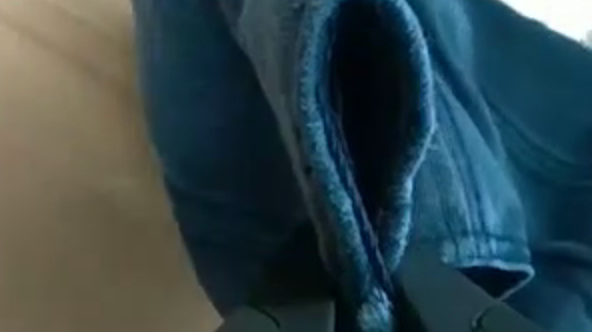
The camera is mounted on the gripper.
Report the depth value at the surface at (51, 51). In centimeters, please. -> 14.2 centimetres.
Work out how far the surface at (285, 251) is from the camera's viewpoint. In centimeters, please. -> 9.2 centimetres.
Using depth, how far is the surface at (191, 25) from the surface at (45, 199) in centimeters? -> 5.1 centimetres.
